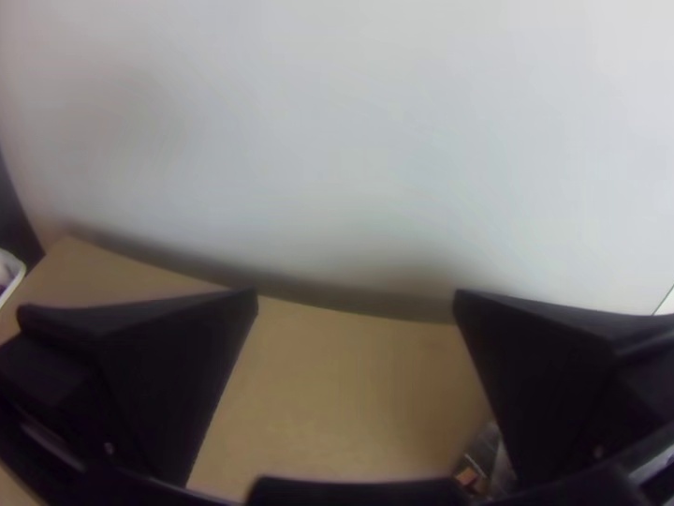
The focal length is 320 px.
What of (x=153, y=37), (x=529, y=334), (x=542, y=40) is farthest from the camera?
(x=153, y=37)

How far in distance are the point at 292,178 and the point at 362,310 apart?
32.0cm

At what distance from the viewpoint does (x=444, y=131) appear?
1.302 feet

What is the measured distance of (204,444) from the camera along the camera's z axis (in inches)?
12.73

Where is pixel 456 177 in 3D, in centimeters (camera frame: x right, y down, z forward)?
(17.4, -10.8, 43.6)

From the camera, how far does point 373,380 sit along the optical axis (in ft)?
1.309

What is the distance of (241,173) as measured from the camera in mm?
522

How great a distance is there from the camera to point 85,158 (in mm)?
605

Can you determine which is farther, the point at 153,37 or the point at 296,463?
the point at 153,37

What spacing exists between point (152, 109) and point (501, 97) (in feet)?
1.891

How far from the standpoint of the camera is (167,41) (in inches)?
15.20

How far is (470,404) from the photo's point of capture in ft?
1.176

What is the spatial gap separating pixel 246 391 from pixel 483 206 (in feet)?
1.419

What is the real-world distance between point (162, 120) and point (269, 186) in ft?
0.795

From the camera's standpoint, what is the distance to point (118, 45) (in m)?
0.400

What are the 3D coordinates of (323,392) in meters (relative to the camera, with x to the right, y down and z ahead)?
(-0.019, 0.180, 0.388)

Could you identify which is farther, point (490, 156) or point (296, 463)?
point (490, 156)

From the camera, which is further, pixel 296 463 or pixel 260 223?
pixel 260 223

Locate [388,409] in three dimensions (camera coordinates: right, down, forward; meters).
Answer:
(0.060, 0.198, 0.366)

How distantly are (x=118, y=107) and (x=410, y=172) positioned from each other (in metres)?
0.580

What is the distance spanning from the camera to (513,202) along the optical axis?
17.21 inches

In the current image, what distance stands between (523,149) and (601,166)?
143mm

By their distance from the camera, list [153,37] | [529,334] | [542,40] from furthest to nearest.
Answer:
[153,37] > [542,40] > [529,334]
